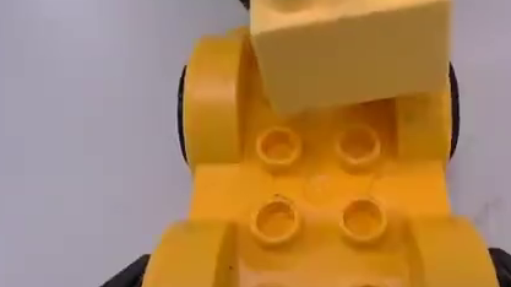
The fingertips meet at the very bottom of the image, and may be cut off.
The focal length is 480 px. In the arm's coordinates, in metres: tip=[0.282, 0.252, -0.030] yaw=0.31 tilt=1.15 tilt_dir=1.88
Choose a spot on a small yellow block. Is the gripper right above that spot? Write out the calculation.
Small yellow block: pixel (352, 1)
Going straight down, the gripper lands at: (323, 278)
Gap right in the image ≈ 0.005 m
Gap up in the image ≈ 0.028 m
Image right, in the arm's axes = (cos(yaw), sin(yaw)) = (cos(0.31), sin(0.31)) = (0.952, 0.305)
Image up, in the arm's axes = (-sin(yaw), cos(yaw)) = (-0.305, 0.952)
Move = gap right × image right + gap up × image up = 0.005 × (0.952, 0.305) + 0.028 × (-0.305, 0.952) = (-0.004, 0.028) m
Target = tip + move = (0.282, 0.252) + (-0.004, 0.028) = (0.278, 0.280) m
Length of the move = √((-0.004)² + 0.028²) = 0.028 m
Lined up (within 0.02 m)? 0.028 ≥ 0.02, so no
